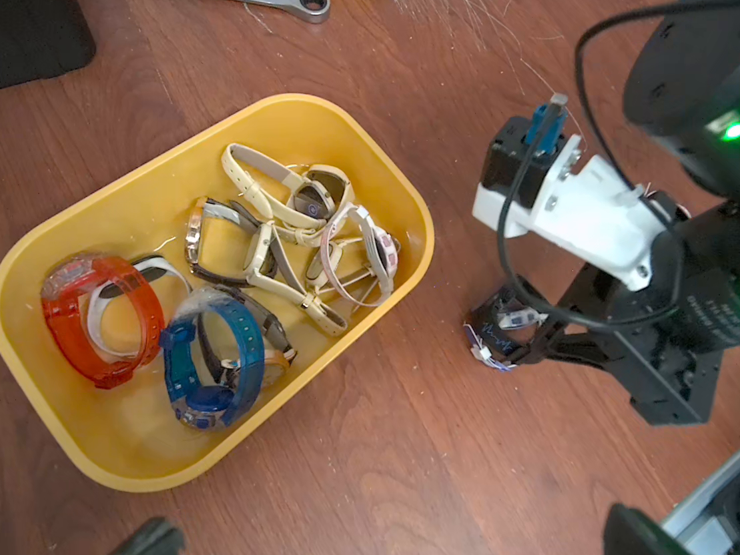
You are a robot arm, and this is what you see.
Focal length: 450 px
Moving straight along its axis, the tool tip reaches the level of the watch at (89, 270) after 6.9 inches.
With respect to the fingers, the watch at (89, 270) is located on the left.
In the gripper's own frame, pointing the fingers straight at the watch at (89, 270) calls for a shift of 7.2 inches to the left and 1.3 inches down.
